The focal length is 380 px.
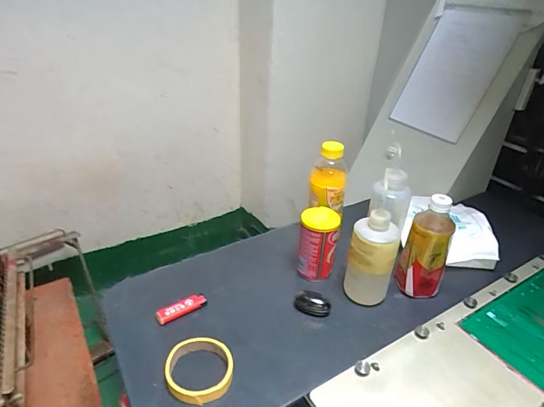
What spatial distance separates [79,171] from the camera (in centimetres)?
158.3

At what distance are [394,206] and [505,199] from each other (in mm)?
450

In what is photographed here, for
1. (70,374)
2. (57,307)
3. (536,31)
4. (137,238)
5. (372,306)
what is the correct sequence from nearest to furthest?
1. (372,306)
2. (536,31)
3. (70,374)
4. (57,307)
5. (137,238)

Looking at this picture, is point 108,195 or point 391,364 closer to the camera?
point 391,364

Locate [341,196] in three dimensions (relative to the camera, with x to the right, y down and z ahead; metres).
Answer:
(0.132, -0.013, 0.713)

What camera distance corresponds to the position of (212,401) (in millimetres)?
488

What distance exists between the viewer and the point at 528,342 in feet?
1.819

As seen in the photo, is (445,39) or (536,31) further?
(445,39)

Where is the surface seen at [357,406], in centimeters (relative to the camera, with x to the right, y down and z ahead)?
(10.7, 25.4, 46.9)

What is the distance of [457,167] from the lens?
0.851 m

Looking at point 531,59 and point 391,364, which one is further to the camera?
point 531,59

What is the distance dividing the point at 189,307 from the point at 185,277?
0.075 metres

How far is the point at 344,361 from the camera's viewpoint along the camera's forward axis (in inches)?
20.70

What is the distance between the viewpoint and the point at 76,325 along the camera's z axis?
989 mm

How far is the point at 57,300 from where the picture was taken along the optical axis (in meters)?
1.049

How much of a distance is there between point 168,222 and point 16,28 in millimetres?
961

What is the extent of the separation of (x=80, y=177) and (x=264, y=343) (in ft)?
4.389

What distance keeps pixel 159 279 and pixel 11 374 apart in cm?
28.7

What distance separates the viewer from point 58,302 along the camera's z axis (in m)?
1.046

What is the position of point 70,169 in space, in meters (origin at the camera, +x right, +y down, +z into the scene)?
(-0.845, -0.142, 1.577)

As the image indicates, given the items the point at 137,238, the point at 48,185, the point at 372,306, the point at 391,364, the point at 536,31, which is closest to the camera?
the point at 391,364

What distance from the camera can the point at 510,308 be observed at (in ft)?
1.989

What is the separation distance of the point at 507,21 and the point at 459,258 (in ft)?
1.786
